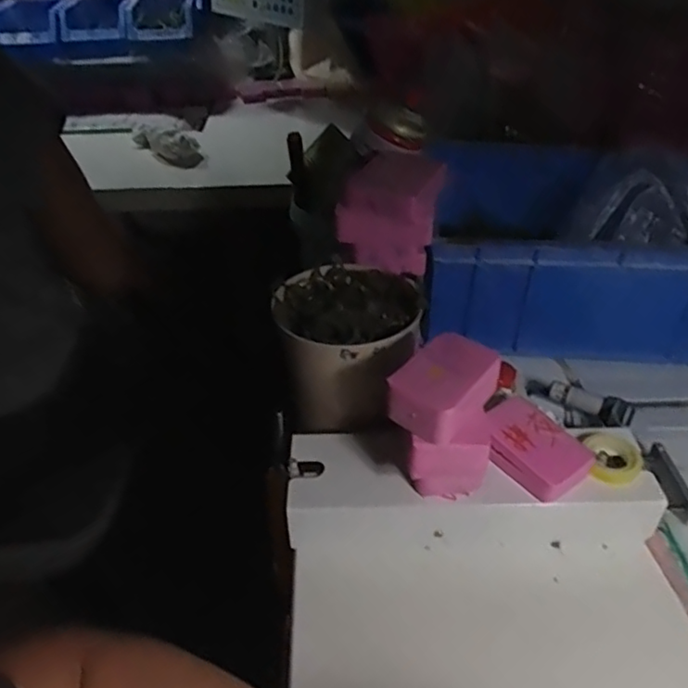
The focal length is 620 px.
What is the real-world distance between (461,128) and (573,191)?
1.372ft

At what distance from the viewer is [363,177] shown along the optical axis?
48.9 centimetres

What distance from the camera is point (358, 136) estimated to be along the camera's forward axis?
542 mm

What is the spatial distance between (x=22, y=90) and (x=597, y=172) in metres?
0.542

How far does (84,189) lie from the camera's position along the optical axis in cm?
83.5

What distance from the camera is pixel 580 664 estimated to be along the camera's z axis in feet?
1.238

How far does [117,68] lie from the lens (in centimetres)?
123.8

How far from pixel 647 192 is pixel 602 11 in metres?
0.819

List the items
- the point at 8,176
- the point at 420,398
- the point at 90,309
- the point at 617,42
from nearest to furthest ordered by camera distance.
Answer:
the point at 420,398 < the point at 8,176 < the point at 90,309 < the point at 617,42

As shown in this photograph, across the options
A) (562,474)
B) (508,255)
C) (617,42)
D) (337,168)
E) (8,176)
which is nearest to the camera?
(562,474)

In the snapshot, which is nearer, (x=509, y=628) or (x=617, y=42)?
(x=509, y=628)

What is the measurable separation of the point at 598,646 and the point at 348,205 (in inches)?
13.83

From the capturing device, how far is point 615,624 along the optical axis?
1.295ft

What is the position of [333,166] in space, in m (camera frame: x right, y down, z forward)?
(-0.010, -0.171, 0.598)

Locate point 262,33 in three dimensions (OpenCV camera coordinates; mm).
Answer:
(-176, -674, 1346)

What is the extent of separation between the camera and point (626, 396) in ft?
1.859

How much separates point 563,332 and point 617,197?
132 mm

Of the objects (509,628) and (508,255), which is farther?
(508,255)

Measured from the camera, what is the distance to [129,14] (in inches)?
46.19

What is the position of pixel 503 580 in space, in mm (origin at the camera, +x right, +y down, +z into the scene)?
(107, 160, 417)

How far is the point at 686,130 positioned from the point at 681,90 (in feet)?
0.493

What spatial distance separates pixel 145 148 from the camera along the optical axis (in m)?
1.111

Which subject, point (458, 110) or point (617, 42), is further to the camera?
point (617, 42)
